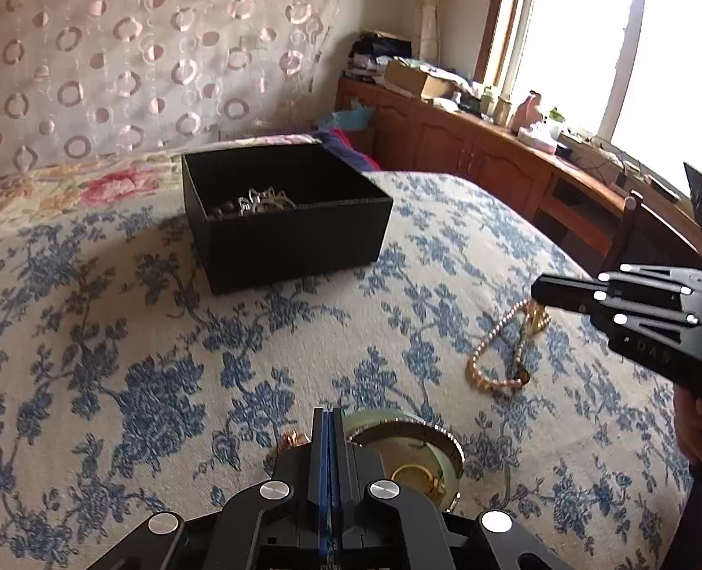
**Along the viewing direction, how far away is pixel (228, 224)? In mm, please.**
Roughly 191 millimeters

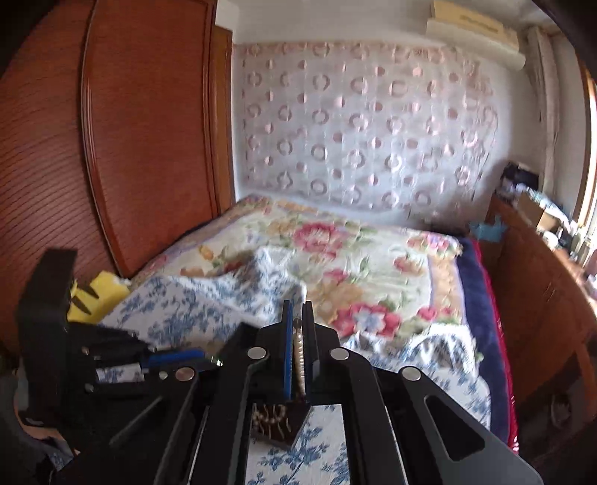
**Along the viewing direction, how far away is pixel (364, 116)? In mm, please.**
Roughly 1570 millimeters

